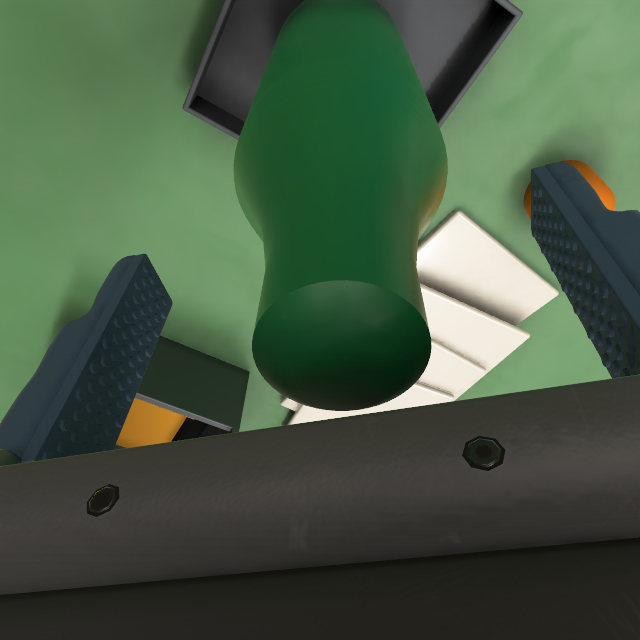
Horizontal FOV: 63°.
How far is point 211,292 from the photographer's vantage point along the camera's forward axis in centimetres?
31.1

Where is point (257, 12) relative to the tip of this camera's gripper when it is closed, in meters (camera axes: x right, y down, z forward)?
(-0.029, -0.103, 0.060)

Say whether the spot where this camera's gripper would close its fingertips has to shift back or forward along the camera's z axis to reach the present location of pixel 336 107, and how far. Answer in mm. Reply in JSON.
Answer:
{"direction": "back", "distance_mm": 39}

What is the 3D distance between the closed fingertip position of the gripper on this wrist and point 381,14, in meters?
0.096

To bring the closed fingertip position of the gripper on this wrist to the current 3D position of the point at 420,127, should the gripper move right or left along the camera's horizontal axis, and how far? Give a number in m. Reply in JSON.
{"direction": "right", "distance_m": 0.019}

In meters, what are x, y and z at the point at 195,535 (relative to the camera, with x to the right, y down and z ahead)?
(-0.015, 0.026, 0.063)

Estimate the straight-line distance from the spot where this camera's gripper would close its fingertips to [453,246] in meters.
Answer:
0.146

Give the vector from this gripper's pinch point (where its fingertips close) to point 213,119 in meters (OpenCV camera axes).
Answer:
(-0.050, -0.064, 0.073)

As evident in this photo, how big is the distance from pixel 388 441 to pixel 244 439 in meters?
0.020

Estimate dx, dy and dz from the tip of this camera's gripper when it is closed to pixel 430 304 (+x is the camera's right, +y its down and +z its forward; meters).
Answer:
(0.059, 0.014, 0.141)

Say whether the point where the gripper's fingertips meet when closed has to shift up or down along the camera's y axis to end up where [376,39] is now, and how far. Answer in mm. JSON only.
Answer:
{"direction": "up", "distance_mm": 57}

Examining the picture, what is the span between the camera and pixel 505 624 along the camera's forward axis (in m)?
0.047

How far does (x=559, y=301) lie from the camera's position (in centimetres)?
30.8

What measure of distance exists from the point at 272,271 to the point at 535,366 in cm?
29.7

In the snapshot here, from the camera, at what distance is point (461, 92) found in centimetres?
21.5

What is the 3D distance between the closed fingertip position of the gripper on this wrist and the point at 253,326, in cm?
18.2

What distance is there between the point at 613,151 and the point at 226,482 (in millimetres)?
259

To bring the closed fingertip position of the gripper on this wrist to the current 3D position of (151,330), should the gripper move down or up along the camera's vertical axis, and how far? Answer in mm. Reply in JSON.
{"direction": "down", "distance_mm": 26}

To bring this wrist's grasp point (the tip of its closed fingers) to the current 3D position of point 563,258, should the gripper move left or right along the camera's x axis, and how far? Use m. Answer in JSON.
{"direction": "right", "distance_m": 0.052}

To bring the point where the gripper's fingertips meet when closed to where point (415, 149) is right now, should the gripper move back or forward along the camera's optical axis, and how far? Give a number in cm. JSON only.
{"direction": "back", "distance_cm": 3.6}
